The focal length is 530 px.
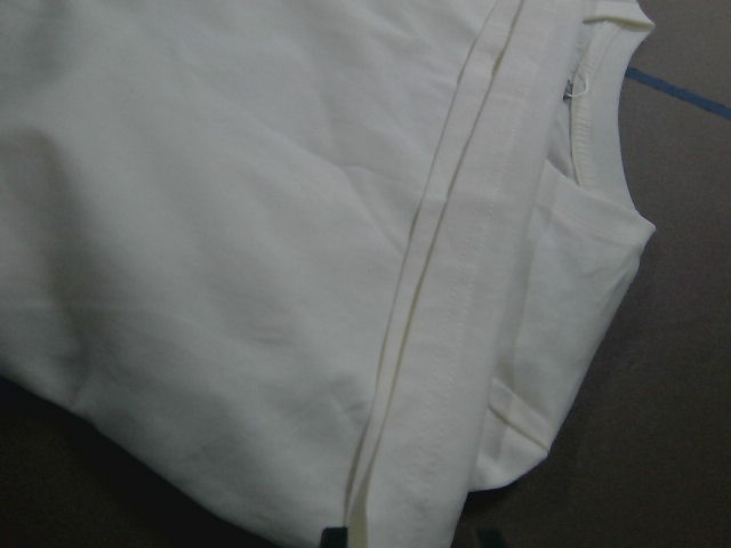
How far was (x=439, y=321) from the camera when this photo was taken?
21.2 cm

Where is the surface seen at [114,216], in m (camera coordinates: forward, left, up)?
(0.179, 0.085, 0.019)

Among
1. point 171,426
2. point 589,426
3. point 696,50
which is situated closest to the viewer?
point 171,426

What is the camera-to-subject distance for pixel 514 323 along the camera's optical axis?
0.715 ft

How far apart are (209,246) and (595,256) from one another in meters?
0.170

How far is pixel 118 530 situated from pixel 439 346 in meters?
0.125

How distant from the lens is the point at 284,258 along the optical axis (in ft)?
0.678

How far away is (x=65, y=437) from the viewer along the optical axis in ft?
0.568

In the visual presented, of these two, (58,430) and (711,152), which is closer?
(58,430)

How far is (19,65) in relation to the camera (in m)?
0.204

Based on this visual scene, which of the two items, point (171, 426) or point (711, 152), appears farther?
point (711, 152)

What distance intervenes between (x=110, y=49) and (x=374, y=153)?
0.117 m

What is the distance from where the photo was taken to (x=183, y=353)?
0.567ft

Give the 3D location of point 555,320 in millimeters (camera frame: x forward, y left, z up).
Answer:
(222, -79, -20)

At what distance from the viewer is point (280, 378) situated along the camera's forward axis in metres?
0.182

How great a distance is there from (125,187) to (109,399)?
72mm

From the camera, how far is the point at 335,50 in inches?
10.62

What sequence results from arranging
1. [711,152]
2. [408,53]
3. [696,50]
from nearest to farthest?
[408,53] < [711,152] < [696,50]

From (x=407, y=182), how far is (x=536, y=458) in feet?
0.418

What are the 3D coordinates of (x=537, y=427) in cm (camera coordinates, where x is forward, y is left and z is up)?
(19.7, -6.4, -5.8)

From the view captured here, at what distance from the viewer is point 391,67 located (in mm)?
274

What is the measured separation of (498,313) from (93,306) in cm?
15.1

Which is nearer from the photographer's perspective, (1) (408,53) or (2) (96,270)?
(2) (96,270)
